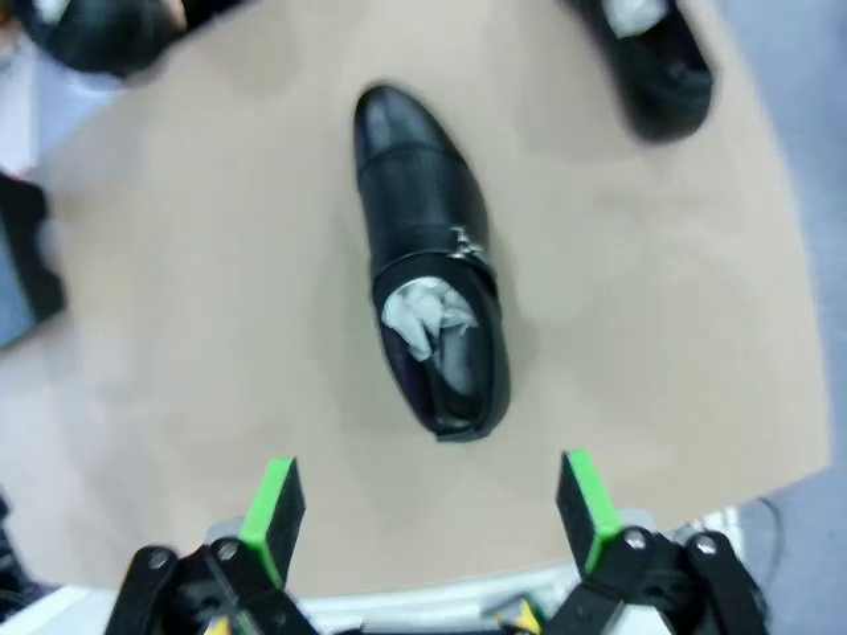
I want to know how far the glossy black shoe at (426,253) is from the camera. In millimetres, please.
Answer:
288
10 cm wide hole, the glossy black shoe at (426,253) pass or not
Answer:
yep
